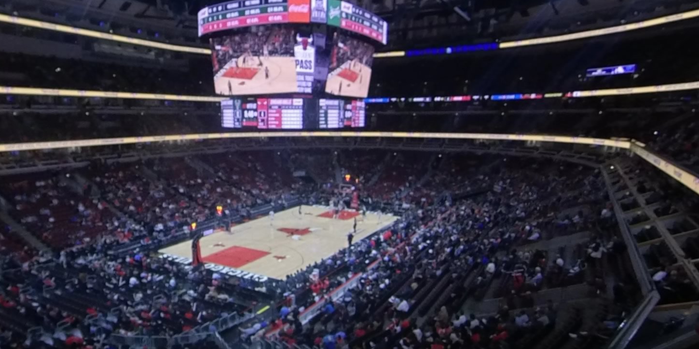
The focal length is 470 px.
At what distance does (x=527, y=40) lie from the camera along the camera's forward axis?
35.6 m

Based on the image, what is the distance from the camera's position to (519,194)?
2686 cm

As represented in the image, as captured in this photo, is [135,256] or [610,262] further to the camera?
[135,256]

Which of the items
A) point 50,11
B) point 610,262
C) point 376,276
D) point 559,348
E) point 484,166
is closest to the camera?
point 559,348

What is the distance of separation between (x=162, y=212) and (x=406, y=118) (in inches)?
919

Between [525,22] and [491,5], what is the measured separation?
504 centimetres

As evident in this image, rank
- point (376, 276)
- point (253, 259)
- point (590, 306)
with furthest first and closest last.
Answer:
point (253, 259) > point (376, 276) > point (590, 306)

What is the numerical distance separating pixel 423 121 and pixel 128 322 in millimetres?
32413

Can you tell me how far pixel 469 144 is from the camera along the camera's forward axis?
37372mm

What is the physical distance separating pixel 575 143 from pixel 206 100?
26.4 meters

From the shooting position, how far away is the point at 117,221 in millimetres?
22470

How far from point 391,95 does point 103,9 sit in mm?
23970

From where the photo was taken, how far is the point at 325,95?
23836 millimetres

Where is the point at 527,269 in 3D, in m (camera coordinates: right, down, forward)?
(4.49, 2.61, 13.11)

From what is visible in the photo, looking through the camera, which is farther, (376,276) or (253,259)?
(253,259)

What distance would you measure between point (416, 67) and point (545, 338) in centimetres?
3686

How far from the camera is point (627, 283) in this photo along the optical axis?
36.7 feet

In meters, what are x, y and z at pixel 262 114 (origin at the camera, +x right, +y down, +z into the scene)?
(-4.81, -3.02, 24.34)

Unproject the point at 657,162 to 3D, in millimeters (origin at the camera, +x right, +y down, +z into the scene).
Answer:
(9515, -238, 16782)

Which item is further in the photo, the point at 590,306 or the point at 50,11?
the point at 50,11

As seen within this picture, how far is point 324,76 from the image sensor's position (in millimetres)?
23306

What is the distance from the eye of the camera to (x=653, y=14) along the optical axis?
29103 millimetres

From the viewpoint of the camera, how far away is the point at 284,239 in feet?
82.5
